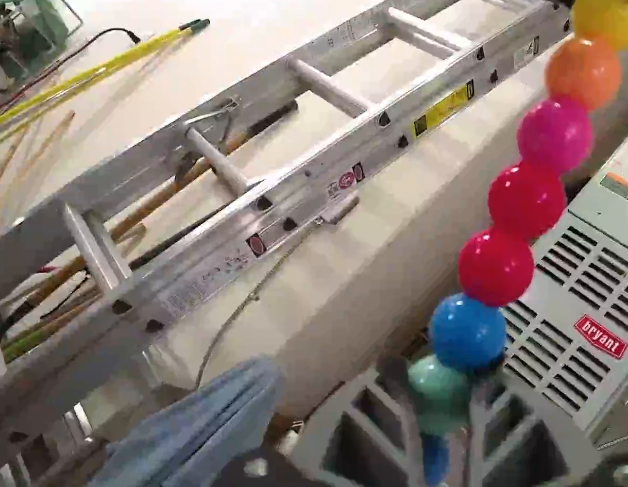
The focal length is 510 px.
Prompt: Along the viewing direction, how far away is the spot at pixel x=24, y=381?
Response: 0.88 m.

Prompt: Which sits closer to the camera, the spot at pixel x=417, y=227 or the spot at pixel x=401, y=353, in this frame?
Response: The spot at pixel x=417, y=227.

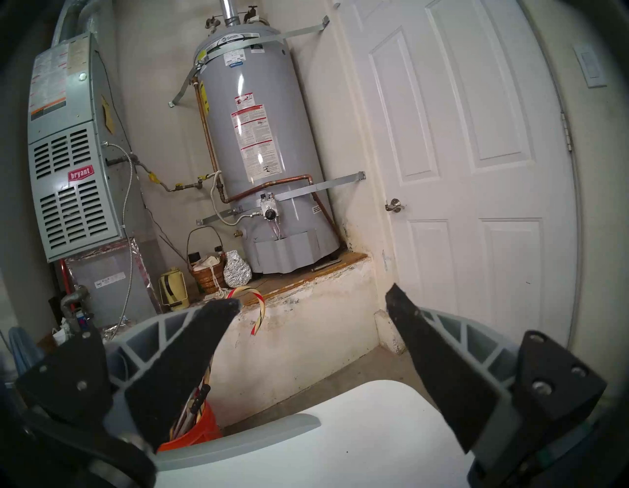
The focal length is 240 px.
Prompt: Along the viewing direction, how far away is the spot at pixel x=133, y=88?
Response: 1.43 m.

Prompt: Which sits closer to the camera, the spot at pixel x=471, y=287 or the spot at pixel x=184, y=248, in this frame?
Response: The spot at pixel x=471, y=287.

